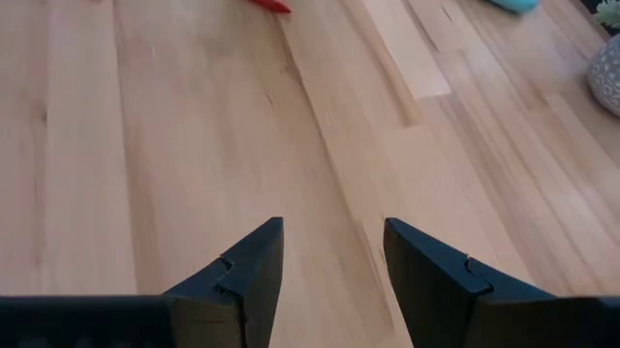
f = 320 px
Prompt: Exercise: find the lateral displacement from the fingertips to the small potted plant at (604,73). Report lengths in cm.
Response: right 26.3 centimeters

Prompt: How far ahead of your fingertips is the small potted plant at (604,73), counting only the way the gripper faces? Report lengths in cm.
Response: approx. 21.2 centimeters

